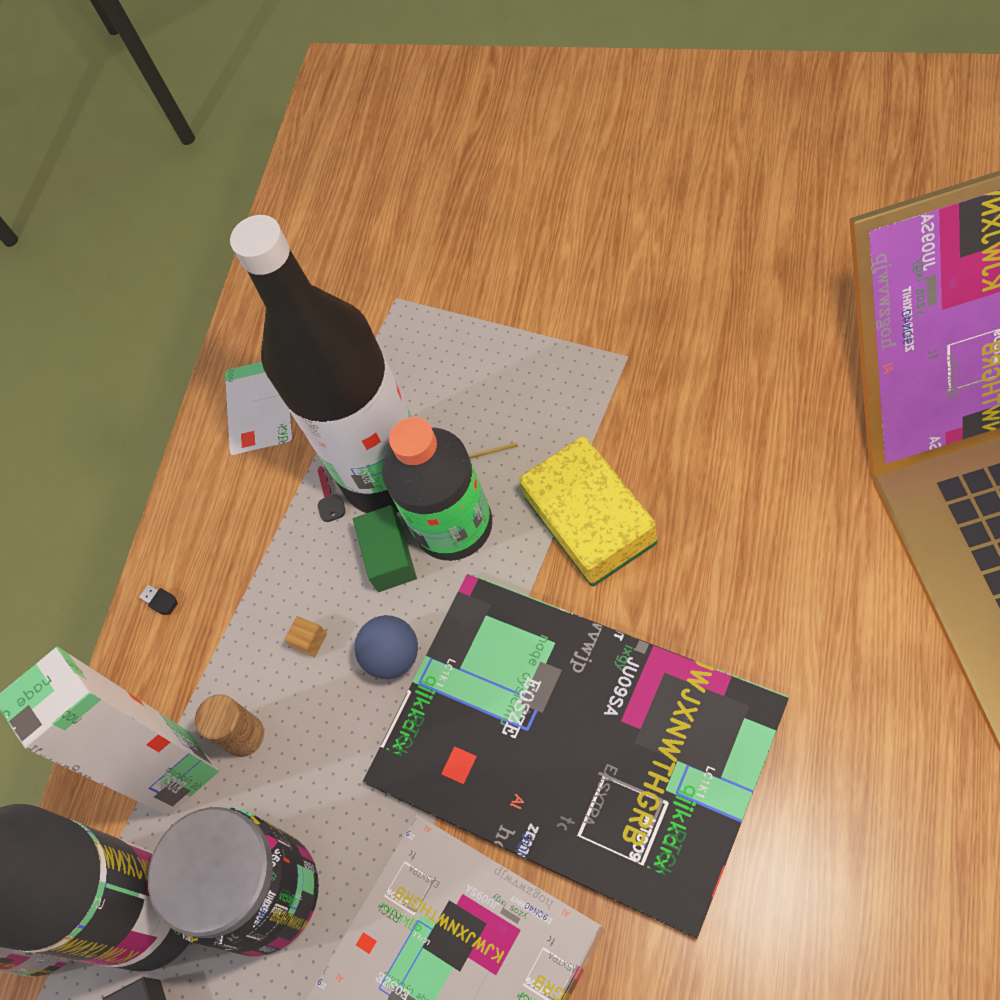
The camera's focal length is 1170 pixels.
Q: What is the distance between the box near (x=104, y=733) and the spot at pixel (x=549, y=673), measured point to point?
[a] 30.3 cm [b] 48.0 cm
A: a
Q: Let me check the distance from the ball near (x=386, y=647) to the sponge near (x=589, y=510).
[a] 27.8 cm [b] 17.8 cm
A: b
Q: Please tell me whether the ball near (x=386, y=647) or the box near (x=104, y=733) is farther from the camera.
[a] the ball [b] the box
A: a
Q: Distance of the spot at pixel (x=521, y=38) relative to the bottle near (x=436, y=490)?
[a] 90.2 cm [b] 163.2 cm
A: b
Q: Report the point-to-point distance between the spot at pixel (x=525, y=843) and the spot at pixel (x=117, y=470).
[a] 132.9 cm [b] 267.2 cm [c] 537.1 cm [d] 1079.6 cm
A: a
